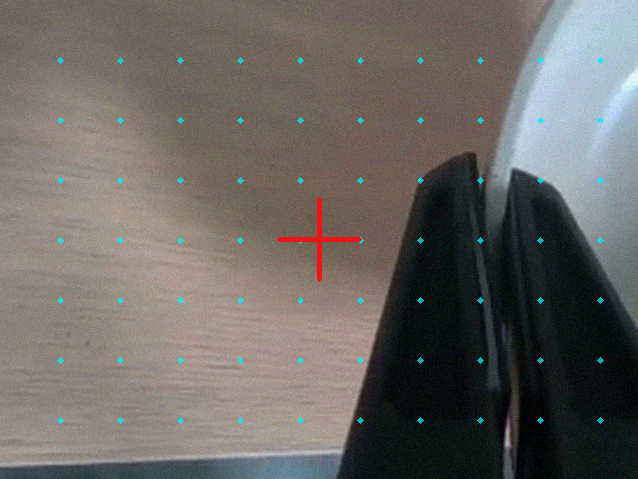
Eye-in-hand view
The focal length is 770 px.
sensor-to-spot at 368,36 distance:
18.3 centimeters
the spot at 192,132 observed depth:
15.7 centimeters
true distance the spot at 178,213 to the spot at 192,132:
1.7 centimeters
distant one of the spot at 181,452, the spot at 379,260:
the spot at 379,260
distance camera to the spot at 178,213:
15.4 centimeters
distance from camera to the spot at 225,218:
15.9 centimeters
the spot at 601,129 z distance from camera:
14.1 centimeters
